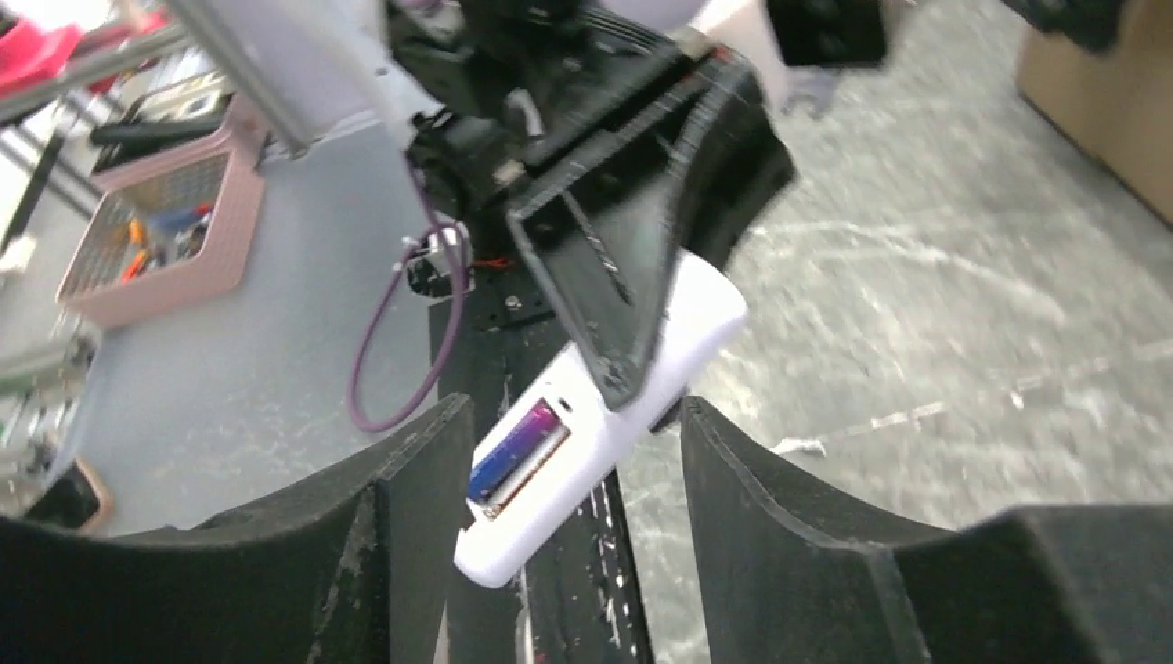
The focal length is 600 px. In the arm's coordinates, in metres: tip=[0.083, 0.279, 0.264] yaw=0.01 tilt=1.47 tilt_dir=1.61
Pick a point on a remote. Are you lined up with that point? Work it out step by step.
Remote: at (605, 433)
Spot straight below the gripper: (707, 595)
Gap right in the image ≈ -0.007 m
Gap up in the image ≈ 0.017 m
Image right, in the arm's axes = (cos(yaw), sin(yaw)) = (cos(0.01), sin(0.01)) = (1.000, 0.010)
Image up, in the arm's axes = (-sin(yaw), cos(yaw)) = (-0.010, 1.000)
Move = gap right · image right + gap up · image up = -0.007 · (1.000, 0.010) + 0.017 · (-0.010, 1.000) = (-0.007, 0.017) m
Goal = tip + move = (0.083, 0.279) + (-0.007, 0.017) = (0.076, 0.296) m
Length of the move = √((-0.007)² + 0.017²) = 0.018 m
Lined up (within 0.02 m)? 0.018 < 0.02, so yes
